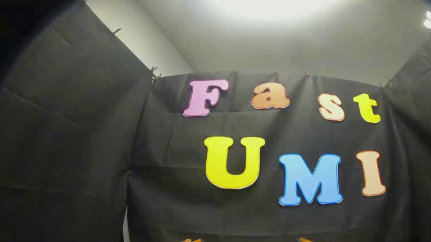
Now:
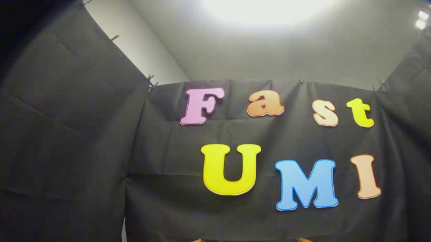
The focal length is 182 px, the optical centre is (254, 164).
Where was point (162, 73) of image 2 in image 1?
[166, 64]
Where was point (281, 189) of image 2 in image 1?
[284, 184]
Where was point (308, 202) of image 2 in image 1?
[312, 198]
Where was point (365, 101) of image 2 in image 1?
[372, 97]
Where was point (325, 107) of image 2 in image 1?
[331, 101]
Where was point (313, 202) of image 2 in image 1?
[317, 198]
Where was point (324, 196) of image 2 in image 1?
[328, 192]
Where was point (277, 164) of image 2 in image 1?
[281, 158]
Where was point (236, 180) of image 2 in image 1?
[239, 173]
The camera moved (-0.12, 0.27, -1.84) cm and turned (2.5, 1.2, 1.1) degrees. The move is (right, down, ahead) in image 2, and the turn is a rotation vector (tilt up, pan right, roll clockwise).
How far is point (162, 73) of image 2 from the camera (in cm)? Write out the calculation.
Same point in image 1: (166, 64)
Lens distortion: too large to triangulate
Depth ≈ 159.1 cm
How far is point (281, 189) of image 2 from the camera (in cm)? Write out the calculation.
Same point in image 1: (284, 184)
Lens distortion: small
Without the rotation = (284, 184) rotated by (-2.5, -1.2, -1.1) degrees = (281, 191)
Disparity in y = 191 − 189 = 2 px, too small to triangulate
Depth ≈ 87.9 cm
